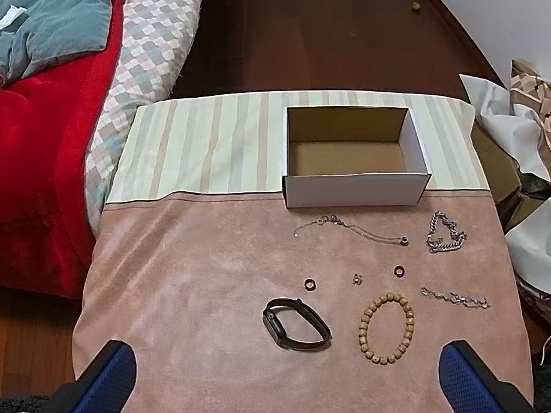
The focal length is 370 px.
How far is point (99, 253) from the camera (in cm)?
46.3
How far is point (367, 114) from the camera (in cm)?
48.8
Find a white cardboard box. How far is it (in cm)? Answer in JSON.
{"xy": [344, 157], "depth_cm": 52.2}
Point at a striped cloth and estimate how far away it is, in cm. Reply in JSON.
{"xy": [208, 143], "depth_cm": 54.6}
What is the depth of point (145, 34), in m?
0.69
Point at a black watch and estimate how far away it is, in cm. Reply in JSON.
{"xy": [271, 322], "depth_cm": 41.1}
